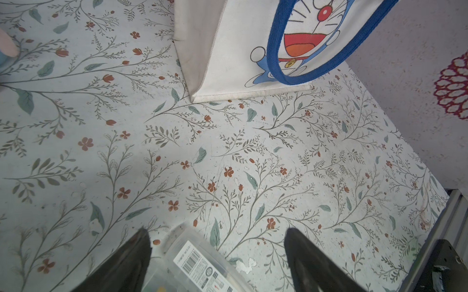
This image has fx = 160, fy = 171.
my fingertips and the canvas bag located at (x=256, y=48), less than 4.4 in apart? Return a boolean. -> False
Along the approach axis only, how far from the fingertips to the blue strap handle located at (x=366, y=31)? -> 21.6 cm more.
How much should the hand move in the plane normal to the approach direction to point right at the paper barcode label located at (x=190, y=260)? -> You'd move 3.5 cm left and 10.3 cm down.
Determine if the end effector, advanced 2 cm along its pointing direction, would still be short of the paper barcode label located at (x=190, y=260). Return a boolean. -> True
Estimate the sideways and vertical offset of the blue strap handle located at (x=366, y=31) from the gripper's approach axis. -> It's 20.7 cm right and 11.7 cm up in the gripper's frame.
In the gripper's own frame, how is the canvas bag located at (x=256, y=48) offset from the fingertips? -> The fingertips will meet the canvas bag located at (x=256, y=48) after a gripper-frame move of 4.6 cm right, 9.7 cm up and 19.3 cm forward.
